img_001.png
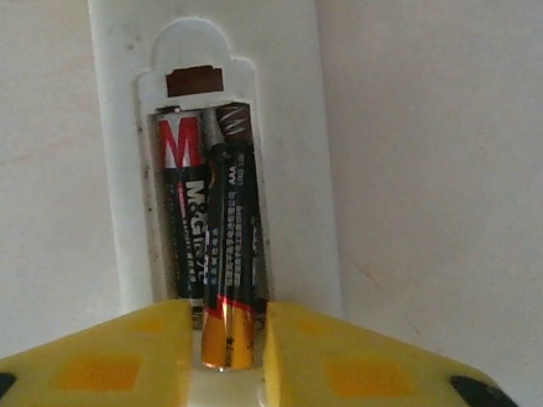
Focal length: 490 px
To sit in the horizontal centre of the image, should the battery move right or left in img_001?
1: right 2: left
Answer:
1
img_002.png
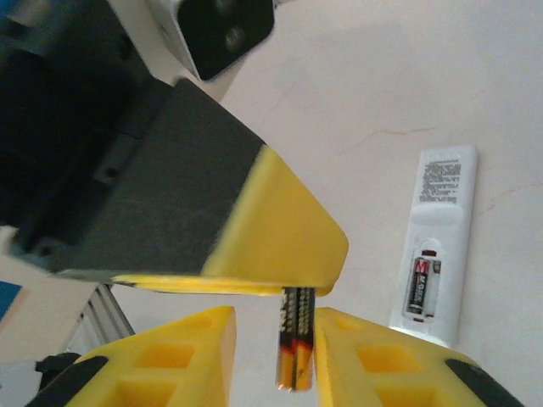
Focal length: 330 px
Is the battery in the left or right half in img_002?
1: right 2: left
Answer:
1
